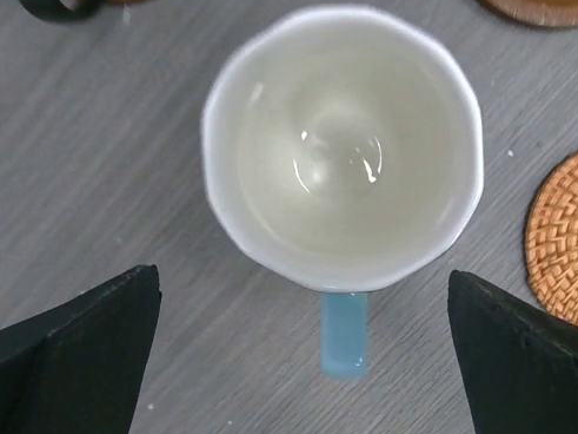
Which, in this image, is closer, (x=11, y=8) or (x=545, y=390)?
(x=545, y=390)

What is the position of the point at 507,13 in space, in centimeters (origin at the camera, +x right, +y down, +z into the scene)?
(10.6, -9.8, 24.0)

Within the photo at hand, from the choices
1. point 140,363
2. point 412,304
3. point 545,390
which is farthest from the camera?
point 412,304

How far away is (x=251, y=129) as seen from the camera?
154mm

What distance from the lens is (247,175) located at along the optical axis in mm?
155

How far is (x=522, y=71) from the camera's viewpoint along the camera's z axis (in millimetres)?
252

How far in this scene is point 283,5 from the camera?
26.1 cm

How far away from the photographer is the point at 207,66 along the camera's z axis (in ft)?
0.88

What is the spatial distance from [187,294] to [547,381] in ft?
0.72

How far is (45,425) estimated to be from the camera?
8.8 cm

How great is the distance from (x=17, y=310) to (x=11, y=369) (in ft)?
0.79

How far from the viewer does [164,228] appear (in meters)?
0.28

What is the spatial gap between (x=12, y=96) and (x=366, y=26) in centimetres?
22.1

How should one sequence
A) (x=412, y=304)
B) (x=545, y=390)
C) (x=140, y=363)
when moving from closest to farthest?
(x=545, y=390)
(x=140, y=363)
(x=412, y=304)

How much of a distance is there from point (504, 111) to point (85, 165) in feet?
0.73

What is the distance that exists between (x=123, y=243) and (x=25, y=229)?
5.6cm

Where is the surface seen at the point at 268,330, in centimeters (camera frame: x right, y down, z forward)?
(-1.1, 6.2, 27.7)

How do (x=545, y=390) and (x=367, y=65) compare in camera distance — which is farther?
(x=367, y=65)

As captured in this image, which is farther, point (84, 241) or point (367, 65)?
point (84, 241)

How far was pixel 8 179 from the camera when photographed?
0.931 feet

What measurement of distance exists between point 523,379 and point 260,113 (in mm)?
101

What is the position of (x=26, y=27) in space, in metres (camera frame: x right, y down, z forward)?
(-0.140, -0.101, 0.275)

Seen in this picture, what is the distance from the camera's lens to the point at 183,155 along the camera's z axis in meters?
0.27
